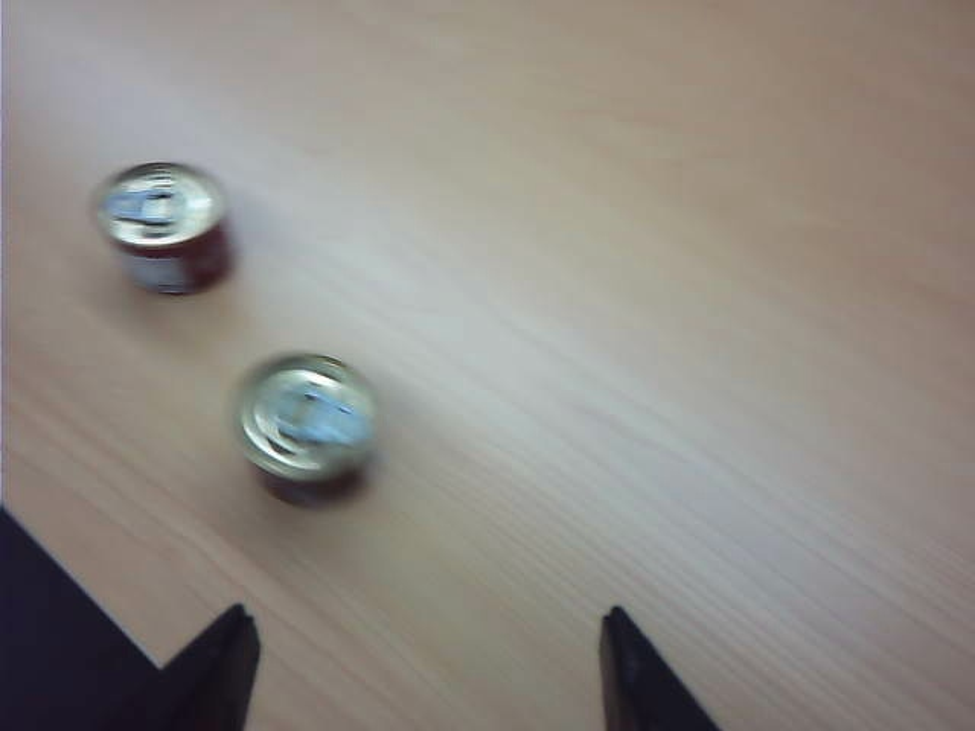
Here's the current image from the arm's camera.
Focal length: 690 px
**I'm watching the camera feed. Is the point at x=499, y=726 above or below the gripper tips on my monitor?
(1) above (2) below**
2

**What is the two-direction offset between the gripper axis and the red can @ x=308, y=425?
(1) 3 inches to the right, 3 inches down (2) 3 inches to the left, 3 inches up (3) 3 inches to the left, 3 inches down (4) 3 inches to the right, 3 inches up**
3

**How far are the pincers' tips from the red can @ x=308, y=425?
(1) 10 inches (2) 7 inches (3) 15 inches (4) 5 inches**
2

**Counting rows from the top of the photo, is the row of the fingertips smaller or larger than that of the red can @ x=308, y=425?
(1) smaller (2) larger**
2

